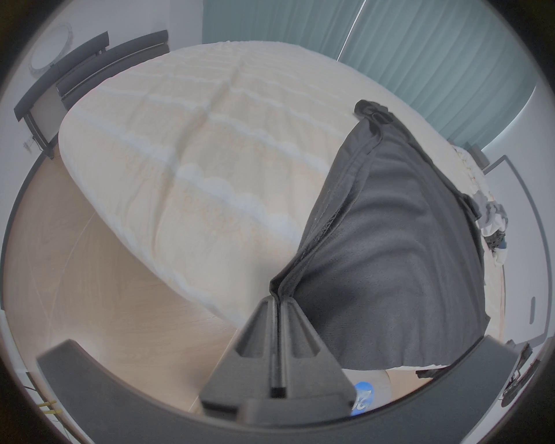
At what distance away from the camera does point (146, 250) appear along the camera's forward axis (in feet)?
0.281

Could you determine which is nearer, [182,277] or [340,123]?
[182,277]

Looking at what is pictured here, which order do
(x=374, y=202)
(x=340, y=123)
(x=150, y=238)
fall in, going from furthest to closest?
(x=340, y=123) > (x=374, y=202) > (x=150, y=238)

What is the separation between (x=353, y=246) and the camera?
10.4cm

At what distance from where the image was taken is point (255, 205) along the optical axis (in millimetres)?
107

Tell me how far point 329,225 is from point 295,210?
28 mm

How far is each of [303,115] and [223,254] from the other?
19.1cm

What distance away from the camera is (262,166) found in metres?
0.122

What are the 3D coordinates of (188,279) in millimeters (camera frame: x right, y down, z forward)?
(-58, 38, 87)

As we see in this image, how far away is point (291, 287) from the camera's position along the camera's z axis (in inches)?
3.69

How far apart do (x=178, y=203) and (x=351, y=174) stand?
0.155 meters

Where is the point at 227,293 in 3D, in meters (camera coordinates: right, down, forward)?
(-0.032, 0.046, 0.088)

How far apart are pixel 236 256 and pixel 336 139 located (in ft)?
0.570

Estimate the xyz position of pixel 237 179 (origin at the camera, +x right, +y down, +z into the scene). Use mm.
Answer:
(-30, -32, 112)

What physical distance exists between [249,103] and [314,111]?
0.304 ft

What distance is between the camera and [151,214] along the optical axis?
90 millimetres

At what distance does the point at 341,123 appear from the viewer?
0.603ft

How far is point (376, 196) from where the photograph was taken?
127 mm

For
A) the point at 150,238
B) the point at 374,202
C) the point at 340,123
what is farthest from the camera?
the point at 340,123

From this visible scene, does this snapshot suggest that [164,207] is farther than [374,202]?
No

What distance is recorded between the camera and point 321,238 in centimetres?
10.4

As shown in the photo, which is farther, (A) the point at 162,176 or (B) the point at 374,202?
(B) the point at 374,202

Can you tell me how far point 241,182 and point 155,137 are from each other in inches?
4.15
